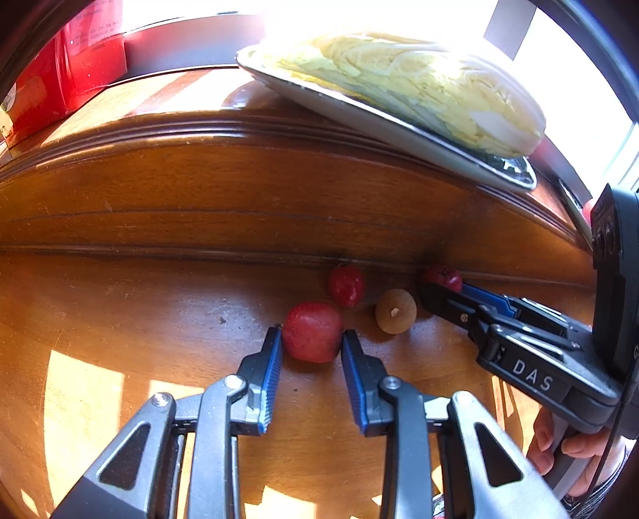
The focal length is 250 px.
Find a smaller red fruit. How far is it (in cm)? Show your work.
Position in the image: (346, 286)
Edge pixels: (345, 264), (347, 308)
Span in pixels = √((347 - 345)² + (308 - 264)²) = 44 px
Actual span ≈ 2.7 cm
Depth = focal length · actual span / span in pixels = 250 · 2.7 / 44 = 15.3 cm
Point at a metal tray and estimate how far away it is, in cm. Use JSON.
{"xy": [360, 108], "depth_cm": 5.2}
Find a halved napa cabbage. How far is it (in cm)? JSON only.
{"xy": [419, 84], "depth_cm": 6.7}
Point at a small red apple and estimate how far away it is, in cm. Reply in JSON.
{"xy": [314, 337], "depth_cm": 11.2}
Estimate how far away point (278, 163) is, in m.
0.099
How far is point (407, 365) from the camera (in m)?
0.143
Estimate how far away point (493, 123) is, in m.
0.068
